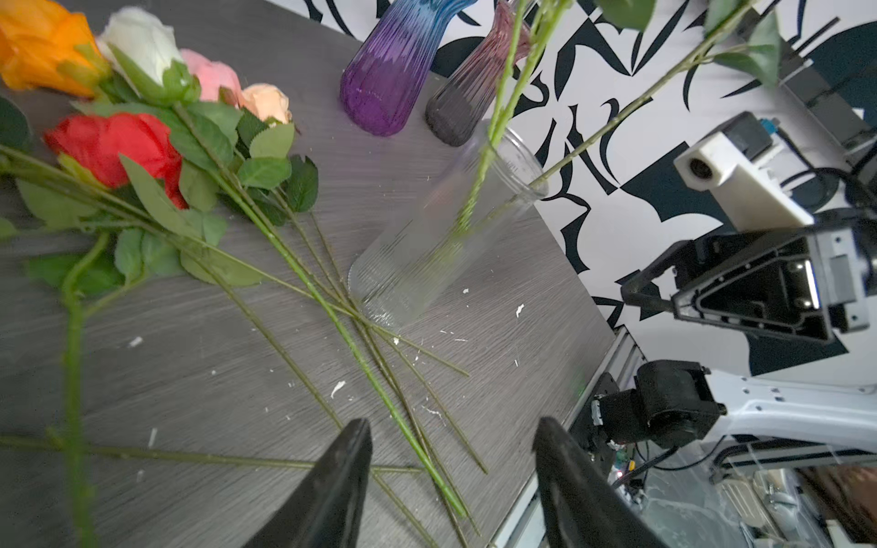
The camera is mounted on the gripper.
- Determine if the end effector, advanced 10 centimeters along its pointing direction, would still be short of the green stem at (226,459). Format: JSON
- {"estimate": false}
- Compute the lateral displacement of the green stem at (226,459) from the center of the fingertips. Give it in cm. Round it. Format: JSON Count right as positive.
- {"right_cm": -14}
